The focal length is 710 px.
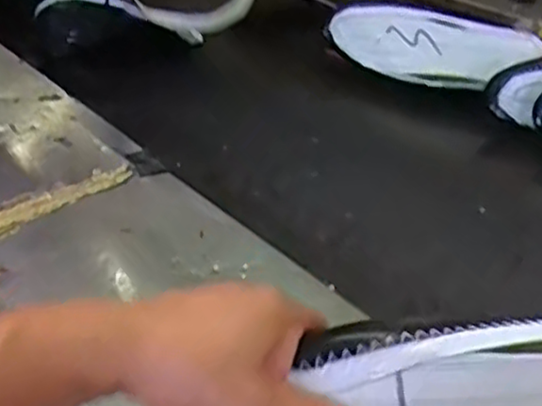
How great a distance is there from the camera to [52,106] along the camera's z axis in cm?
78.9

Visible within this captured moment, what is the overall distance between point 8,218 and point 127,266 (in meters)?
0.121

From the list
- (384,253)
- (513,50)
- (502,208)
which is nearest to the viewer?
(384,253)

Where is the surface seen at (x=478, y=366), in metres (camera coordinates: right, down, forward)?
(0.099, 0.079, 0.351)

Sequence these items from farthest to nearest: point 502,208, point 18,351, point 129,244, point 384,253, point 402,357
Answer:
point 502,208 → point 384,253 → point 129,244 → point 402,357 → point 18,351

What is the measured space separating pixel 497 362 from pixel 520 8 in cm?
102.0

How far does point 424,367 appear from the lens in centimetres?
34.4

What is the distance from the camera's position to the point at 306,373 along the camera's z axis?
33.8cm

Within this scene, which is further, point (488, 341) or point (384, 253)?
point (384, 253)

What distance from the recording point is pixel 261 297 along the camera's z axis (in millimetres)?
340

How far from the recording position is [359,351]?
0.340m

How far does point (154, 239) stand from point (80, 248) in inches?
2.49

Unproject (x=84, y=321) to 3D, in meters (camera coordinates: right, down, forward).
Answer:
(-0.083, 0.053, 0.306)

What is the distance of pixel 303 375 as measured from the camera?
1.107ft

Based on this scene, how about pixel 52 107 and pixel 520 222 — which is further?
pixel 52 107

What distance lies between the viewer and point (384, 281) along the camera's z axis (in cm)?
62.3

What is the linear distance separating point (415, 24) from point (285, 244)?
0.456 meters

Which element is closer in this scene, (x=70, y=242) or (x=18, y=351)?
(x=18, y=351)

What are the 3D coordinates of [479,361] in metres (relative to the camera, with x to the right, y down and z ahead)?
(0.099, 0.077, 0.351)

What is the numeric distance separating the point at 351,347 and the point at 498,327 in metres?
0.076

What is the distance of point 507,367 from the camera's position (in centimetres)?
35.4

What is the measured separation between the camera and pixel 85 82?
37.66 inches

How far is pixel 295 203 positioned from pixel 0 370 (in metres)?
0.452
